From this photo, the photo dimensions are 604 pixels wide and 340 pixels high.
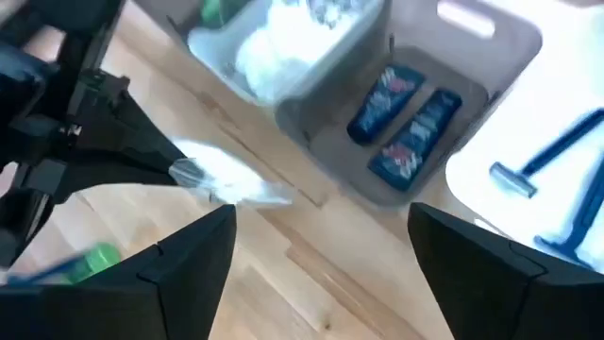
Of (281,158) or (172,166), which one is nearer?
(172,166)

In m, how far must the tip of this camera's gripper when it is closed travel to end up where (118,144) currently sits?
0.138

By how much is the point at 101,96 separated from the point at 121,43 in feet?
1.243

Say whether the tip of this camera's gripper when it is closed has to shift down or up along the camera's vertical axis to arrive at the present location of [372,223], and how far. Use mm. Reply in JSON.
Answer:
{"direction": "down", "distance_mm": 34}

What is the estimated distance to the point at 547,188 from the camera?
26.8 cm

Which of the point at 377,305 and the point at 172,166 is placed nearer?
the point at 172,166

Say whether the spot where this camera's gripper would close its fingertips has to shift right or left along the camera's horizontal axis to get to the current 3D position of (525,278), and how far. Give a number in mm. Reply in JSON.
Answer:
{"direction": "right", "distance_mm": 36}

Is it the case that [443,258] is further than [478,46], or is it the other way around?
[478,46]

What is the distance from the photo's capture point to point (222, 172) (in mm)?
214

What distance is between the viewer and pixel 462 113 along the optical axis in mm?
311

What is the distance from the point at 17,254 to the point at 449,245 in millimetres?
229

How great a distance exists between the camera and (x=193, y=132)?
14.93 inches

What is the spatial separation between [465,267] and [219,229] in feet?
0.225

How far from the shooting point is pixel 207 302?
8.1 cm

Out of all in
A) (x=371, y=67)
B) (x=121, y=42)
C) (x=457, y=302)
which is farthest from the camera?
(x=121, y=42)

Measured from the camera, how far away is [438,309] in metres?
0.260

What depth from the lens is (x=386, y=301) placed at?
271mm

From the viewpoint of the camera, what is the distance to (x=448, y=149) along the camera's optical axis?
300 mm

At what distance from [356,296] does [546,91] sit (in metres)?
0.271

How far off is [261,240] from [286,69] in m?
0.181

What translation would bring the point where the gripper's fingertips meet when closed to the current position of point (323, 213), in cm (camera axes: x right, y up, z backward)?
(1.2, -2.7, -20.1)

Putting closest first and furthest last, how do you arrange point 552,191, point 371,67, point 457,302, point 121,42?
point 457,302, point 552,191, point 371,67, point 121,42

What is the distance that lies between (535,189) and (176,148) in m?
0.282

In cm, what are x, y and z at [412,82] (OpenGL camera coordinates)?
(11.9, 9.1, -32.6)

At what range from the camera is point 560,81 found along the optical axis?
0.298 meters

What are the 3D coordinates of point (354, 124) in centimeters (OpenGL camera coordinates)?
(5.3, 4.4, -30.2)

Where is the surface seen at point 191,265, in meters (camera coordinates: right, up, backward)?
(-0.025, -0.022, -0.071)
